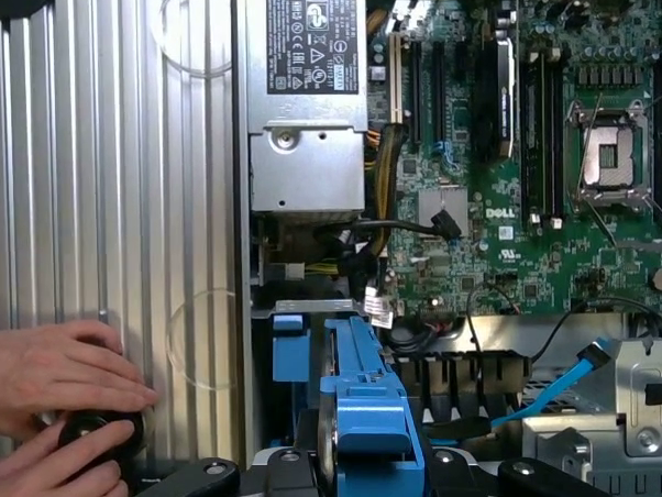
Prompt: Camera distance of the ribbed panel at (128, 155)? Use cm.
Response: 40.4 centimeters

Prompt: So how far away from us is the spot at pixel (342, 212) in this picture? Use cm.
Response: 24.9 centimeters

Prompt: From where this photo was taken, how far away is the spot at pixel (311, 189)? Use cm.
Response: 24.1 centimeters

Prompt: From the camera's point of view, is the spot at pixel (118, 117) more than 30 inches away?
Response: no

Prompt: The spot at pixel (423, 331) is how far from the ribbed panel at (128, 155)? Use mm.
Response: 319 millimeters

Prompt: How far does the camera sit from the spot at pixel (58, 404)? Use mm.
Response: 336 millimeters

